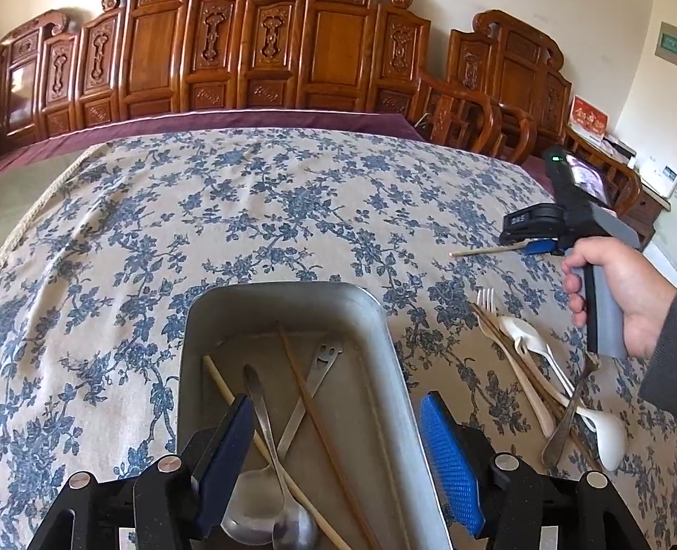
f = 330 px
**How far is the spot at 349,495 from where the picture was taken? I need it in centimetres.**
The spot at 349,495 sits about 16.5 cm away.

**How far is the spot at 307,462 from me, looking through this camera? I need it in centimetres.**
I'd say 17.8 cm.

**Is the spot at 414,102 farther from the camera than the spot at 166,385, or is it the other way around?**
the spot at 414,102

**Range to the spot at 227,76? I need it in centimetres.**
The spot at 227,76 sits about 102.0 cm away.

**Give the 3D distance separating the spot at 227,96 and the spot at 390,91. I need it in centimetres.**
They're about 62.3 cm apart.

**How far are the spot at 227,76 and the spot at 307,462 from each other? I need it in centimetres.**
Best guess: 127.3 cm.

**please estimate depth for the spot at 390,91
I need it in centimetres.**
Roughly 114.9 cm from the viewpoint.

